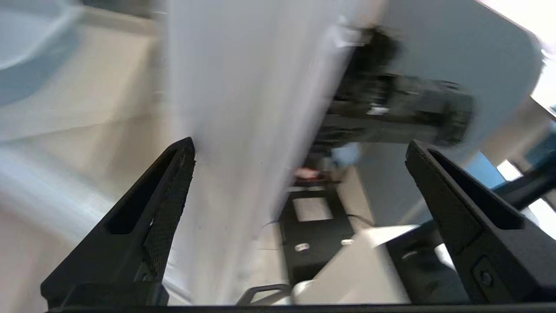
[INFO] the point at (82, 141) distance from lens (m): 0.44
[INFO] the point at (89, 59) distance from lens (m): 0.60
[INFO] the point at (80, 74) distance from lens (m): 0.56
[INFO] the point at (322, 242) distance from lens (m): 0.51
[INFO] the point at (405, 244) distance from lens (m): 0.23
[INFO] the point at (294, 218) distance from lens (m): 0.53
